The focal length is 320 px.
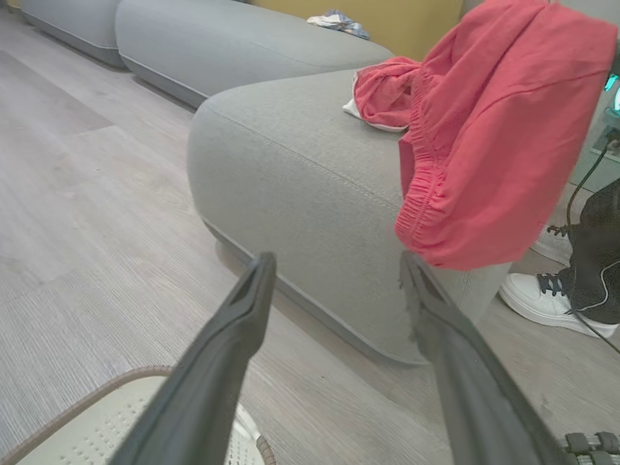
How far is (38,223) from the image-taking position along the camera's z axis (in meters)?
0.764

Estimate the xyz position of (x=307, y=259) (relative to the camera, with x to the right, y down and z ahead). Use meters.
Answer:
(-0.004, 0.040, 0.477)

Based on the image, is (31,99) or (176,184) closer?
(176,184)

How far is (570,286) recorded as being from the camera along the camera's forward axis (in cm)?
64.2

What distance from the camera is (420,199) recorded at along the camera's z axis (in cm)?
21.5

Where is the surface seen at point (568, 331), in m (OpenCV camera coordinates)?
(0.606, 0.236, 0.674)

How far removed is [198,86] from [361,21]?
697mm

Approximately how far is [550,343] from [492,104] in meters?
0.706

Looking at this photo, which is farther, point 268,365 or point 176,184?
point 176,184

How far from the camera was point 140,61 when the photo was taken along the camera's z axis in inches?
54.53

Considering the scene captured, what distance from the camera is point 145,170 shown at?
968 mm

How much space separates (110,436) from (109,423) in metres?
0.022

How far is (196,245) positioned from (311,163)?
1.446 feet

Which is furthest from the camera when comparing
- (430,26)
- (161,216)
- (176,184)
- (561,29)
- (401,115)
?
(430,26)

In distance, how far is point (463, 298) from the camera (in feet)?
1.211

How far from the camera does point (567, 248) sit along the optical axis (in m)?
0.821

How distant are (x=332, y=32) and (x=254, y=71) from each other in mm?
366

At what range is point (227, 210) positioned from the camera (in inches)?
22.42

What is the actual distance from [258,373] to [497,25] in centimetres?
55.7

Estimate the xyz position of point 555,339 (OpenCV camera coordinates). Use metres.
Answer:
(0.553, 0.244, 0.653)

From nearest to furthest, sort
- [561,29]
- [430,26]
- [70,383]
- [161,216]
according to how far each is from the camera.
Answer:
[561,29] → [70,383] → [161,216] → [430,26]

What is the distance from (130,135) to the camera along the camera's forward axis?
3.681 ft

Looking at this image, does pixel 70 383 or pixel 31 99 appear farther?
pixel 31 99
